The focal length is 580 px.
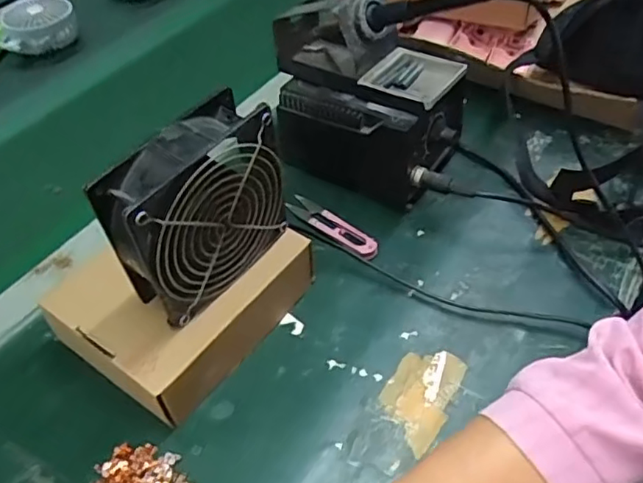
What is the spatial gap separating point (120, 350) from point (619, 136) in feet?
1.690

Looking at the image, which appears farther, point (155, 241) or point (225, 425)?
point (225, 425)

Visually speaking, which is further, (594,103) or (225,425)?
(594,103)

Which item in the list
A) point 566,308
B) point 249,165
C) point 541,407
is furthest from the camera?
point 566,308

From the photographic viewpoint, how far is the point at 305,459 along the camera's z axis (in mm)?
395

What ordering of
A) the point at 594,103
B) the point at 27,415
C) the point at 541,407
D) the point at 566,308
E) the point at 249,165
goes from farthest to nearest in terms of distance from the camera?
the point at 594,103 > the point at 566,308 > the point at 27,415 > the point at 249,165 > the point at 541,407

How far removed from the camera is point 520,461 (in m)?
0.296

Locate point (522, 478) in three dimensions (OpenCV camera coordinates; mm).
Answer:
(100, 118, 291)

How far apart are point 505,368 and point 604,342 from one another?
11.6 centimetres

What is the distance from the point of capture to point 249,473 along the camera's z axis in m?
0.389

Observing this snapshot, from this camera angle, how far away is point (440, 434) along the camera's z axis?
40.1cm

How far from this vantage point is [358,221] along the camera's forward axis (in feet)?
1.740

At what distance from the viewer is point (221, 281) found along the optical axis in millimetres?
419

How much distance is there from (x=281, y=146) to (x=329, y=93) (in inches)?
3.07

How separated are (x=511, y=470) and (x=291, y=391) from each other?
0.585 feet

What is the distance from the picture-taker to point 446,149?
542mm

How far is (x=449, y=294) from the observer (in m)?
0.479

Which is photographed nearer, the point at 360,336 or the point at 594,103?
the point at 360,336

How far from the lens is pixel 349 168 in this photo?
580 millimetres

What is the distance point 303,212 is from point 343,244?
2.23 inches

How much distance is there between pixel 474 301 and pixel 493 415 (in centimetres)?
16.1

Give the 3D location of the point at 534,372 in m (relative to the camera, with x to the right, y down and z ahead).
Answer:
(0.122, 0.075, 0.335)

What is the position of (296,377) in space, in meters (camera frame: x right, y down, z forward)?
(-0.019, 0.101, 0.435)
